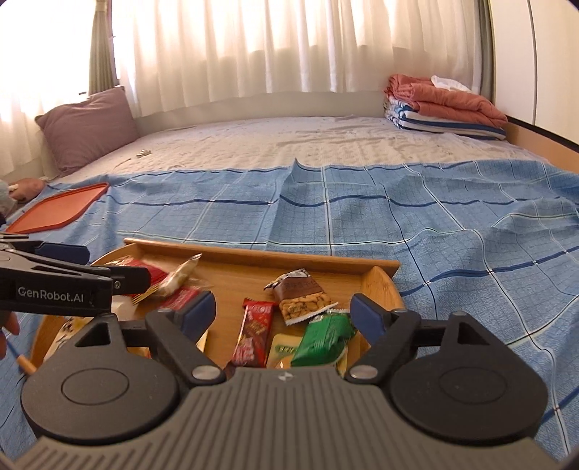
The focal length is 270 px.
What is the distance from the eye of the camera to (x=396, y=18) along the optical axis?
1046 millimetres

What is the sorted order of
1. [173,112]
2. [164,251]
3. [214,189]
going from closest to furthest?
[164,251] → [214,189] → [173,112]

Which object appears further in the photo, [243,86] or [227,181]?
[243,86]

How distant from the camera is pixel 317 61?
121.5cm

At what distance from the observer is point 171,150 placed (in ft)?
3.224

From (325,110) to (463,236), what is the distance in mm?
1253

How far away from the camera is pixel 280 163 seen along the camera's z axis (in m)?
0.696

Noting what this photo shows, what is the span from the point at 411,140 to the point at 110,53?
184.4 centimetres

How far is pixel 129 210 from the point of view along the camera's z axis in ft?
1.629

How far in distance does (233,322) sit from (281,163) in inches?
20.20

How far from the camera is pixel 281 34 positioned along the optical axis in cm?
115.7

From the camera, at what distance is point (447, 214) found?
1.305ft

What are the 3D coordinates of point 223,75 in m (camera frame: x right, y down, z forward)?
(-0.355, -0.870, 1.311)

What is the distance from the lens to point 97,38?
3.396ft

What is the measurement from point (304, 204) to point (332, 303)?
228 mm

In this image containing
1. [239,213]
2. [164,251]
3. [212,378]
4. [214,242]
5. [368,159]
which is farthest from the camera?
[368,159]

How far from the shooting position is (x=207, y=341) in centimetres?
22.7

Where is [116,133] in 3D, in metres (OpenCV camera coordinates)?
(-0.997, -0.571, 1.286)

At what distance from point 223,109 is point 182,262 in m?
1.340

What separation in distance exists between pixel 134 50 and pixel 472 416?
1.931m

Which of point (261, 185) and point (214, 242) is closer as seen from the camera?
point (214, 242)

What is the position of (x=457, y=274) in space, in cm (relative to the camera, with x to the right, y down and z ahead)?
(19.3, 5.0, 25.8)

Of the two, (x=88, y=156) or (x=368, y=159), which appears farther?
(x=88, y=156)
